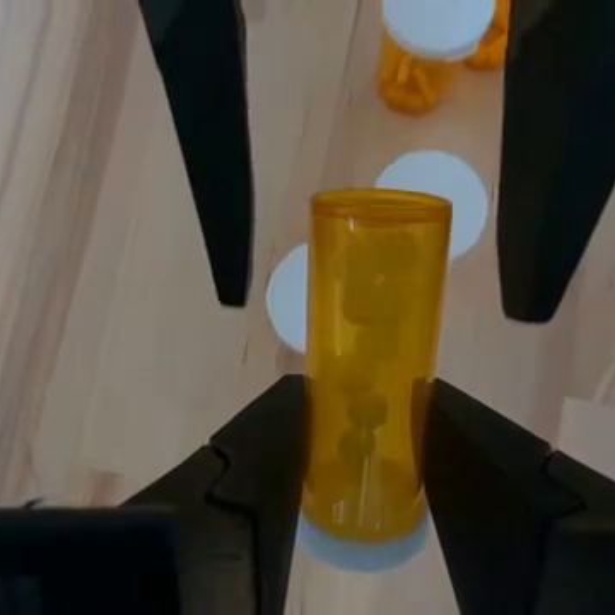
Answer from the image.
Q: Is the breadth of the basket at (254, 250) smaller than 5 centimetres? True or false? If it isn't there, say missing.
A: missing
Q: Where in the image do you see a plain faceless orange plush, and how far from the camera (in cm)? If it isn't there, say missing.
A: missing
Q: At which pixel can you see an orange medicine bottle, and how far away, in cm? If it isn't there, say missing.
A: (371, 342), 8.7 centimetres
